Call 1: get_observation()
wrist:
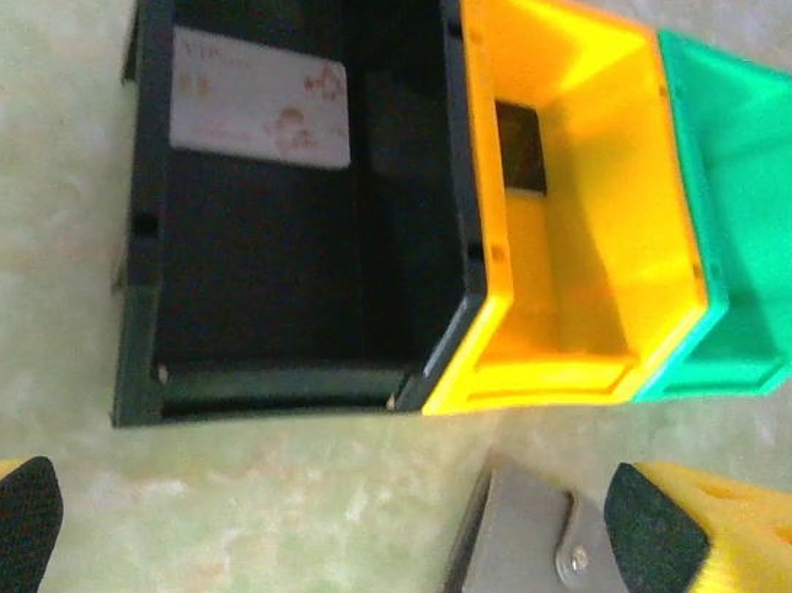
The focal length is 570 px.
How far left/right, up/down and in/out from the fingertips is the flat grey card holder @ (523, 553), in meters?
right: 0.08, down: 0.16, forward: 0.09
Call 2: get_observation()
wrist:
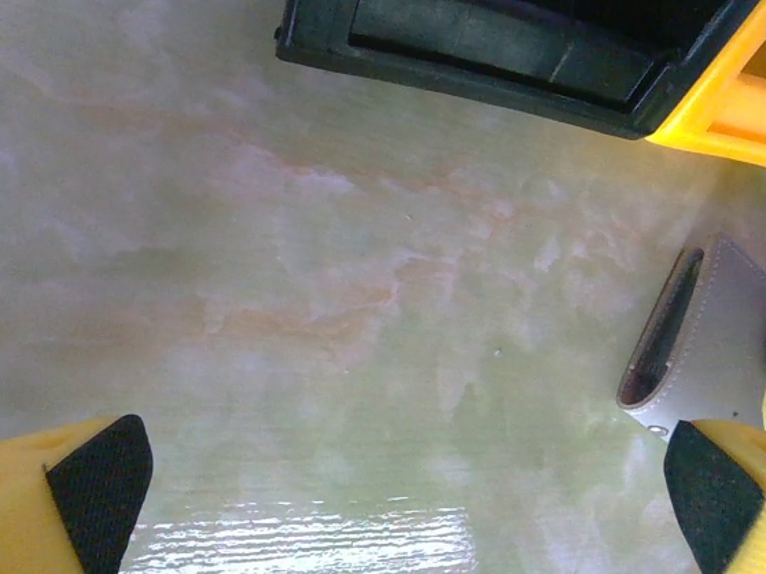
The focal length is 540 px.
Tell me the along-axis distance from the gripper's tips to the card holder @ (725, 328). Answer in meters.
0.09
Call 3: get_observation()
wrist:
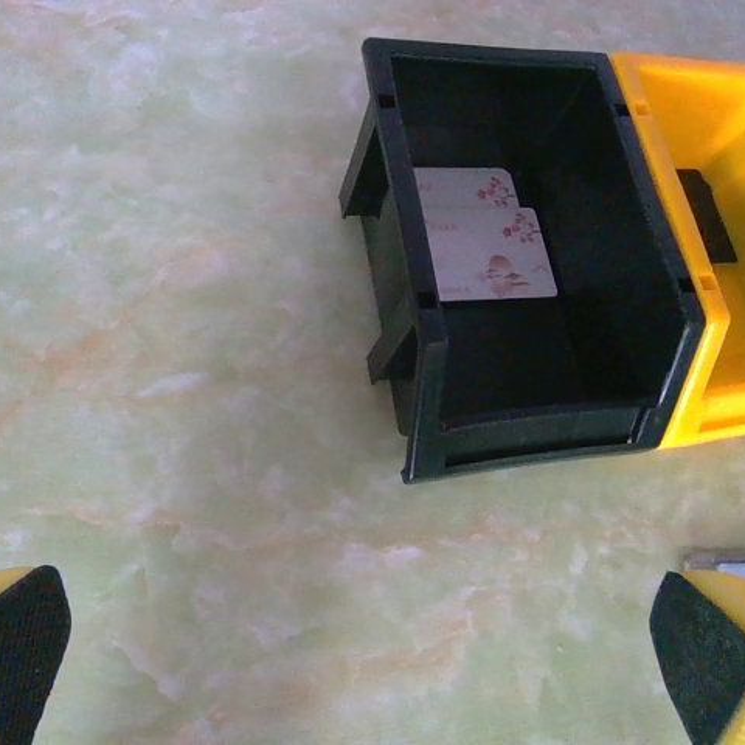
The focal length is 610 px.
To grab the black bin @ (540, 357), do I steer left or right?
right
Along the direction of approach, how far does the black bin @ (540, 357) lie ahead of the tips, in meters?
0.20
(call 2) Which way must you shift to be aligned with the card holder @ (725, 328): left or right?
right
